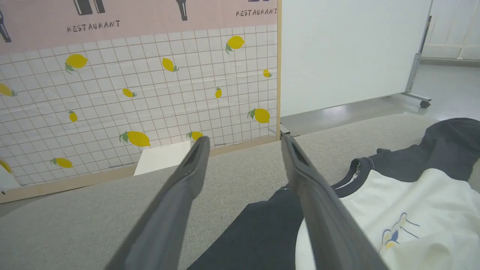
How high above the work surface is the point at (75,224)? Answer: It's 0.0 cm up.
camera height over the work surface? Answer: It's 22.9 cm up.
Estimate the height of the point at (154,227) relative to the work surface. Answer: It's 17.8 cm up.
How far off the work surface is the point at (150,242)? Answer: It's 17.7 cm up.
